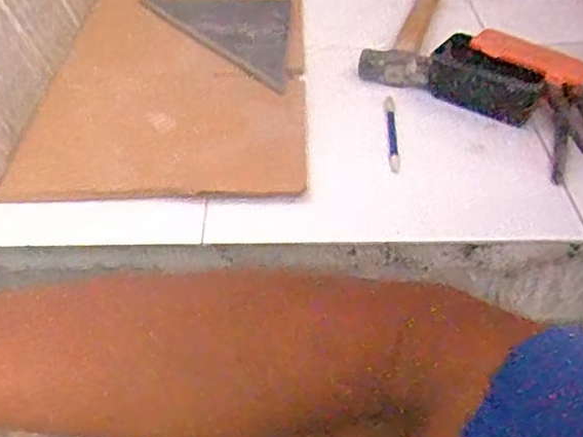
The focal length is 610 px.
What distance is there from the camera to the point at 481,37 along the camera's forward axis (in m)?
0.78

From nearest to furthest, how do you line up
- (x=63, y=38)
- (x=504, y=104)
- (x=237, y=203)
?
(x=237, y=203) < (x=504, y=104) < (x=63, y=38)

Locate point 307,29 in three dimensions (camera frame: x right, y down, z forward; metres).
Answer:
(0.025, -0.294, 0.952)

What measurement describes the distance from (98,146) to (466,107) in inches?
19.10

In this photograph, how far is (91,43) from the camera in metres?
0.90

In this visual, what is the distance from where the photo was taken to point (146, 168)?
72.0cm

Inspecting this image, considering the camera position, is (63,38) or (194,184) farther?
(63,38)

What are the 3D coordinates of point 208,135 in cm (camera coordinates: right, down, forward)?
(-10.1, -10.2, 74.9)

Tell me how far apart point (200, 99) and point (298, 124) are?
14.8 cm

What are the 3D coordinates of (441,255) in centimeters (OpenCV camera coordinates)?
(17.1, 4.2, 70.6)

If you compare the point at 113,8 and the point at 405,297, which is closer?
the point at 405,297

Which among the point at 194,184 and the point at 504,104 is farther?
the point at 504,104

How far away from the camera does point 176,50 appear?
89.2 centimetres

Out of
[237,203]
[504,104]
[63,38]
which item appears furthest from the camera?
[63,38]

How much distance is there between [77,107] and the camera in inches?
31.14

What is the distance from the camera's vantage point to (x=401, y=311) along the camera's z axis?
0.76 metres

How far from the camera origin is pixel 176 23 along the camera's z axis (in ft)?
3.08

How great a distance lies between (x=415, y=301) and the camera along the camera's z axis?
748mm

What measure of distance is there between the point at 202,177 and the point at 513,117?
401 millimetres

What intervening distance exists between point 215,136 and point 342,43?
275 millimetres

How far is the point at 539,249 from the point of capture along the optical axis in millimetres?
702

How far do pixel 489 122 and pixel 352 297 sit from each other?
0.909ft

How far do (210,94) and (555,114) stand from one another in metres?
0.43
